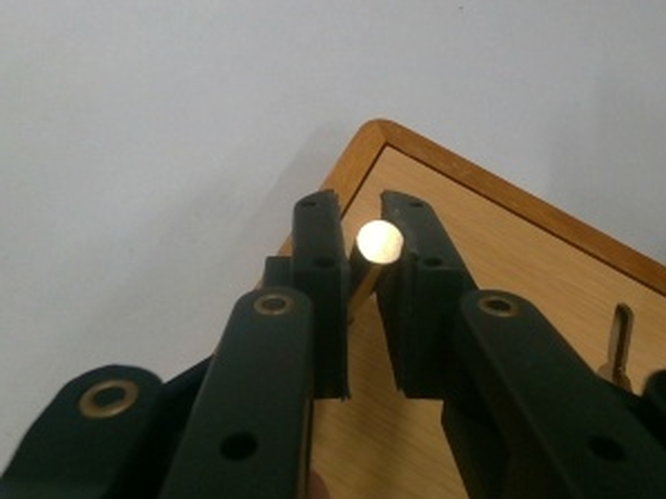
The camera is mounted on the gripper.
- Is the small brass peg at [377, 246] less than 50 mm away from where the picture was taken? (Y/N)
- N.
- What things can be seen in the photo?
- Gripper, metal peg, wooden board, pale surface
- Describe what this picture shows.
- A dark robot gripper holds a shiny metal peg above a framed wooden board on a pale surface.
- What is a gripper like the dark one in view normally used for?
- Grasping and holding objects
